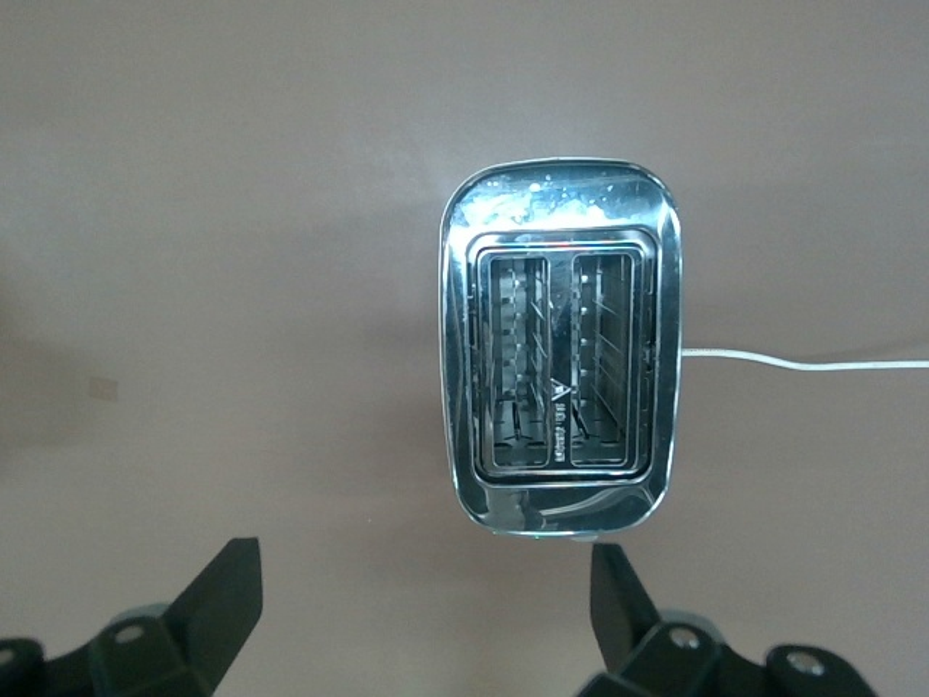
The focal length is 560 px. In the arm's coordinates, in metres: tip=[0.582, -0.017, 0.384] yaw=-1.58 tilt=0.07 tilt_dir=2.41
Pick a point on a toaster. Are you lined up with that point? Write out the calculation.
Toaster: pixel (559, 341)
Going straight down, the gripper lands at: (464, 387)
Offset right in the picture ≈ 0.062 m
Offset up in the picture ≈ 0.029 m
Picture right, in the arm's axes = (cos(yaw), sin(yaw)) = (cos(-1.58), sin(-1.58)) = (-0.009, -1.000)
Picture up, in the arm's axes = (-sin(yaw), cos(yaw)) = (1.000, -0.009)
Move = offset right × picture right + offset up × picture up = 0.062 × (-0.009, -1.000) + 0.029 × (1.000, -0.009) = (0.028, -0.062) m
New position = tip + move = (0.582, -0.017) + (0.028, -0.062) = (0.610, -0.079) m
Length of the move = √(0.028² + (-0.062)²) = 0.068 m
Lined up (within 0.02 m)? 0.068 ≥ 0.02, so no
